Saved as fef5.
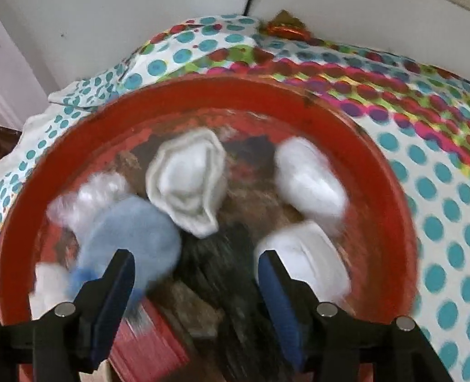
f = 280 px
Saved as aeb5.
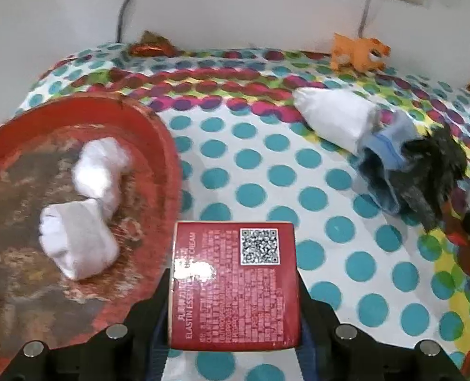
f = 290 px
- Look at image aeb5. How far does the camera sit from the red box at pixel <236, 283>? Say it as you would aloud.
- eighty-nine millimetres
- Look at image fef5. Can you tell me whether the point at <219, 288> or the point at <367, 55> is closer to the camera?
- the point at <219, 288>
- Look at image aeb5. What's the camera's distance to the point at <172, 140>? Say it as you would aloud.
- two hundred twenty-two millimetres
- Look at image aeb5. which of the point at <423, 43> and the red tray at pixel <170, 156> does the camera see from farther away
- the point at <423, 43>
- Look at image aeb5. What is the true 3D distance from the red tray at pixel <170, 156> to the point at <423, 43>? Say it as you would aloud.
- three hundred ninety-seven millimetres
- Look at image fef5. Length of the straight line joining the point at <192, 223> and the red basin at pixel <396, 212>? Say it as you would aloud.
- one hundred forty-two millimetres
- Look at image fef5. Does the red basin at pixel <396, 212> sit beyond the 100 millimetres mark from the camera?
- yes
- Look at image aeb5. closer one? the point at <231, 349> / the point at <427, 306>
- the point at <231, 349>
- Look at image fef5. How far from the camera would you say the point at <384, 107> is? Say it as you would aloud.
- two hundred seventy-five millimetres
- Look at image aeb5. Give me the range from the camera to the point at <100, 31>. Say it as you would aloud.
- three hundred ninety-nine millimetres
